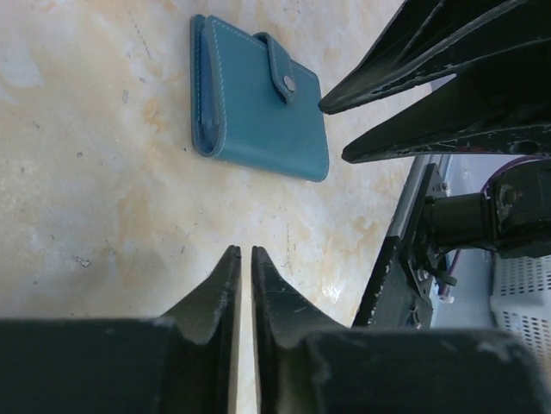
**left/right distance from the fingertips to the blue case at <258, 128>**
From here, 0.3 in to the right.

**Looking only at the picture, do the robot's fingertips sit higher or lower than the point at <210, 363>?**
The robot's fingertips are higher in the picture.

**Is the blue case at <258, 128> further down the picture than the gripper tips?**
No.

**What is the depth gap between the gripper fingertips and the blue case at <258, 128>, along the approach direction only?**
Around 2.9 in to go.

